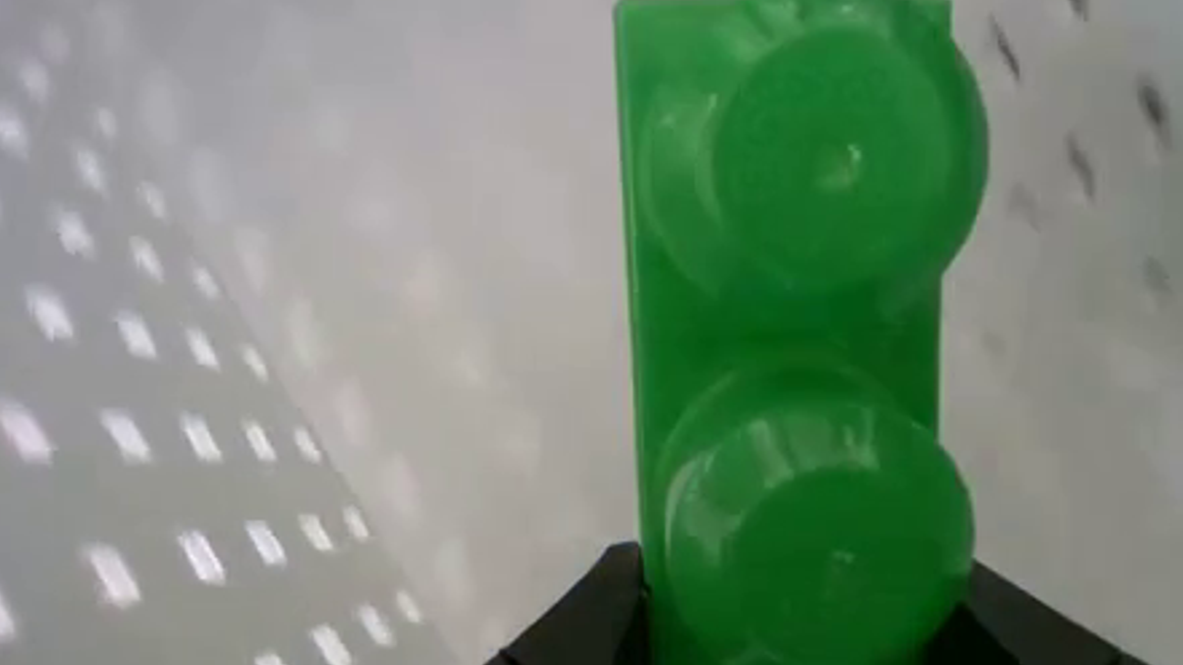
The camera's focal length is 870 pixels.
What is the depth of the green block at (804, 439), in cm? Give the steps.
Real size ≈ 2.9 cm
Edges: (637, 448), (937, 433)
Apparent size = sqrt((937 - 637)^2 + (448 - 433)^2) = 300 px
Distance = focal length * real size / apparent size = 870 * 2.9 / 300 = 8.4 cm
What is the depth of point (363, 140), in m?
0.190
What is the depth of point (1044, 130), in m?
0.126
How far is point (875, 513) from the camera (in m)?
0.073
